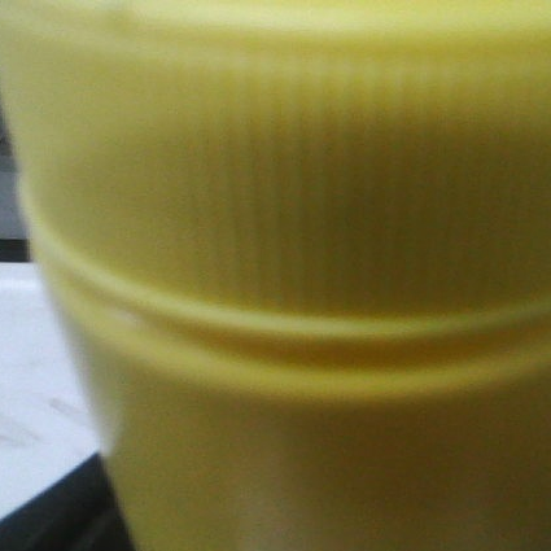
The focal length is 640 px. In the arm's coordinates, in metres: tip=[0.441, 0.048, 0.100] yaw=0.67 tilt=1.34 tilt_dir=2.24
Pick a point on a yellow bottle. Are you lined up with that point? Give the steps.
Yellow bottle: pixel (354, 243)
Where the gripper would land if it went straight down: (376, 471)
Offset right in the picture ≈ -0.003 m
Offset up in the picture ≈ 0.014 m
Picture right, in the arm's axes = (cos(yaw), sin(yaw)) = (cos(0.67), sin(0.67)) = (0.784, 0.621)
Picture up, in the arm's axes = (-sin(yaw), cos(yaw)) = (-0.621, 0.784)
Move = offset right * picture right + offset up * picture up = -0.003 * (0.784, 0.621) + 0.014 * (-0.621, 0.784) = (-0.011, 0.009) m
Target = tip + move = (0.441, 0.048) + (-0.011, 0.009) = (0.430, 0.057) m
Distance to move = sqrt((-0.011)^2 + 0.009^2) = 0.014 m
Lined up (within 0.02 m)? 0.014 < 0.02, so yes
